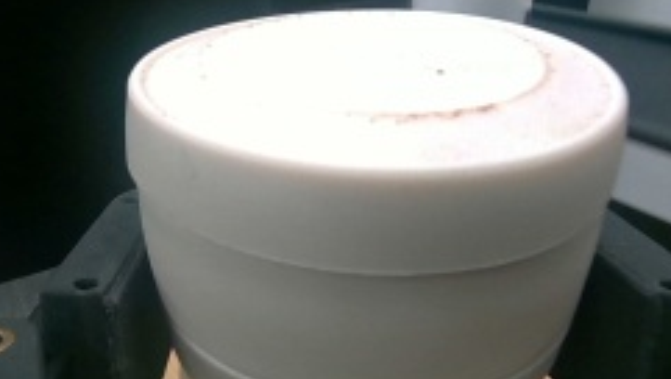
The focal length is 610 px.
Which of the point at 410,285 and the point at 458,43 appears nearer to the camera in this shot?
the point at 410,285

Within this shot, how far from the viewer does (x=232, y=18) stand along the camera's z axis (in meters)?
1.37

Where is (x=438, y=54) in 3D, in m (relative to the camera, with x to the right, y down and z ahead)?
(0.013, -0.018, 0.080)

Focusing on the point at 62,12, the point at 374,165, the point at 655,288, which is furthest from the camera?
the point at 62,12

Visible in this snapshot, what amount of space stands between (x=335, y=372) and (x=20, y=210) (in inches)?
57.71

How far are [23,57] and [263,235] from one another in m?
1.33

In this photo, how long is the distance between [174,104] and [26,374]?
33 millimetres

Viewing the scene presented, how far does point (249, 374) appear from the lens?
0.232 ft

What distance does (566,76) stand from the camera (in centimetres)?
7.5

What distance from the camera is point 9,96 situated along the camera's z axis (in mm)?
1221

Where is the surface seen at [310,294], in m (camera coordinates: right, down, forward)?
(-0.003, 0.011, 0.063)

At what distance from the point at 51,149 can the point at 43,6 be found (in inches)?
12.33

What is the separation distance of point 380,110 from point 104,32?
1.33m

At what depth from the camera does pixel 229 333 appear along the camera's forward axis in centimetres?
6.9

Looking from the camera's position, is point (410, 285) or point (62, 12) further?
point (62, 12)

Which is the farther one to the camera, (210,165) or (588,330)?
(588,330)

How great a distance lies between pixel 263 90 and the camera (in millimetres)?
69

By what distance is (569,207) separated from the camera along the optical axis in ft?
0.21

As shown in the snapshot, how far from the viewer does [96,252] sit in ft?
0.26

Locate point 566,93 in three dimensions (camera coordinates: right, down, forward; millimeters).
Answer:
(26, -11, 70)

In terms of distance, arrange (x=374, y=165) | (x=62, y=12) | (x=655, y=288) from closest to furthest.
(x=374, y=165) < (x=655, y=288) < (x=62, y=12)

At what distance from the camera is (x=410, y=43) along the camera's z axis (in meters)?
0.08
